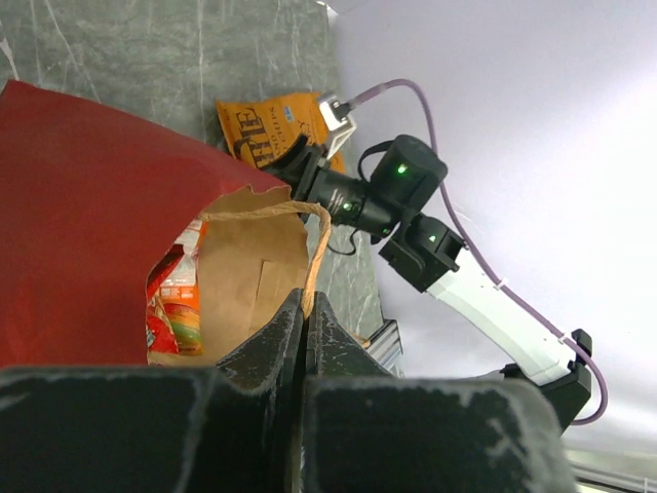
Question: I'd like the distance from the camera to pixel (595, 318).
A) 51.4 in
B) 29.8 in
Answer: B

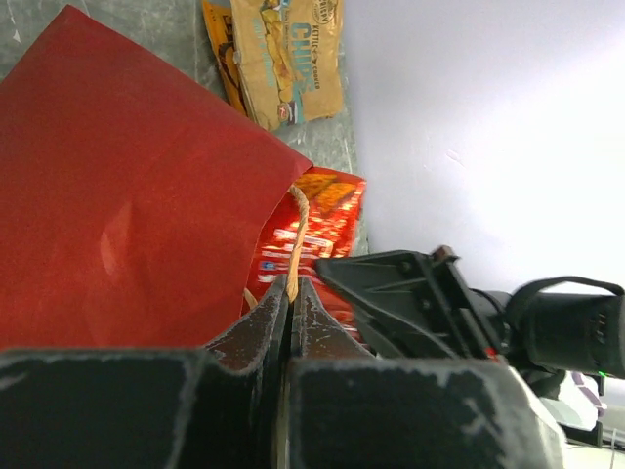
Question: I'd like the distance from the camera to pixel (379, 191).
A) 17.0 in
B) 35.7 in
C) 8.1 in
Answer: B

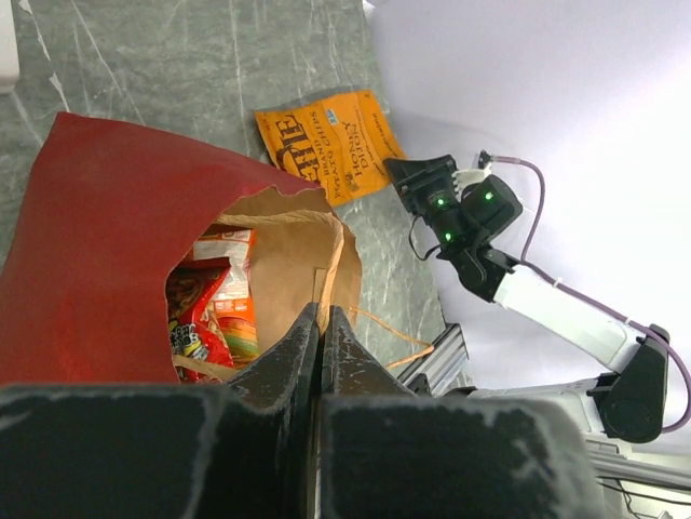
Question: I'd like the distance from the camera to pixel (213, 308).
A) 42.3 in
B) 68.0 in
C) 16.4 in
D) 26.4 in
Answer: C

